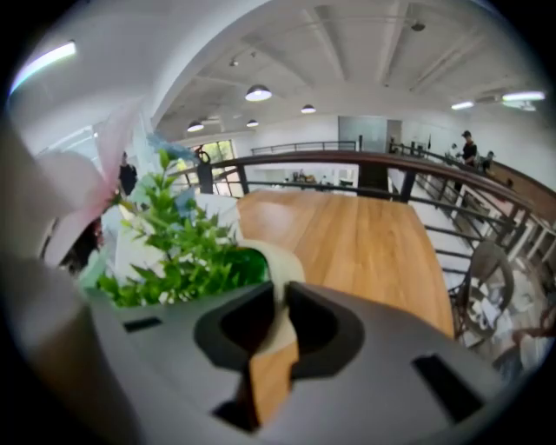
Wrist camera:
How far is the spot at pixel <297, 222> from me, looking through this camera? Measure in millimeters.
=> 530 mm
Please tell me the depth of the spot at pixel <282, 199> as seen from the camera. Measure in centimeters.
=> 73.4 cm
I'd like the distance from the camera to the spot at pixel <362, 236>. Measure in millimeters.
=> 402 mm
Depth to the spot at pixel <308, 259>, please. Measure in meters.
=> 0.365 m
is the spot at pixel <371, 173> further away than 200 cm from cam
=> yes
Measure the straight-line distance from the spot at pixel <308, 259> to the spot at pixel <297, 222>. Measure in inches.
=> 7.7 in
